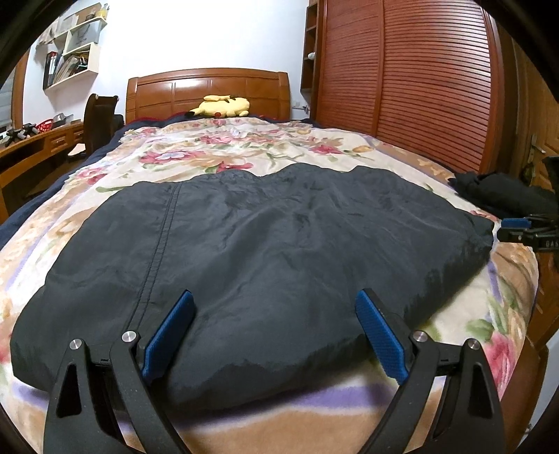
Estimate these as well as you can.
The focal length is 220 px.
* **depth to pixel column 137, row 277:** 12.2 centimetres
* **large dark garment (x, y):** column 272, row 244
* **pixel of the wooden headboard:** column 209, row 87
* **yellow plush toy position in the image:** column 220, row 107
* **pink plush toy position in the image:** No pink plush toy in this image
* **the wardrobe at column 419, row 87 z-depth:** 69.4 centimetres
